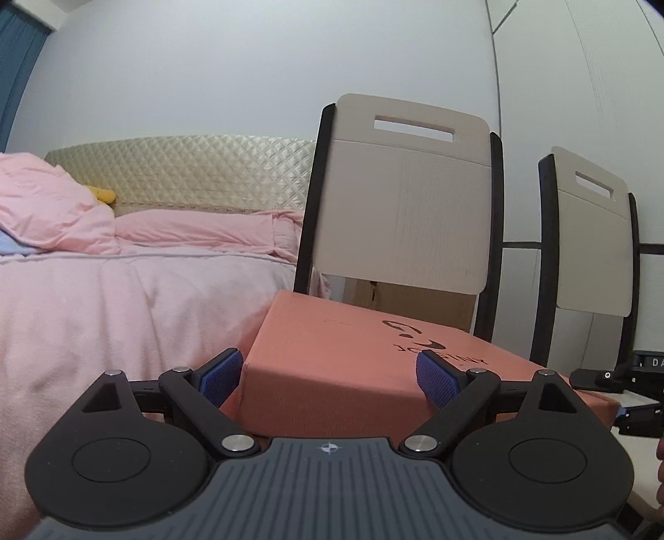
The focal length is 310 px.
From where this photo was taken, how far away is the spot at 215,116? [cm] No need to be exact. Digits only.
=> 127
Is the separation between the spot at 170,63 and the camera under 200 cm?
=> Yep.
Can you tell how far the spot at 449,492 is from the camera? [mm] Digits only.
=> 44
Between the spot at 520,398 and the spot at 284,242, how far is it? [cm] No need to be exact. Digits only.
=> 85
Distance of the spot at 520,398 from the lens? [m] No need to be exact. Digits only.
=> 0.08
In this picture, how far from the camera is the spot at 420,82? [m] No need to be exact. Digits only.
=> 1.27
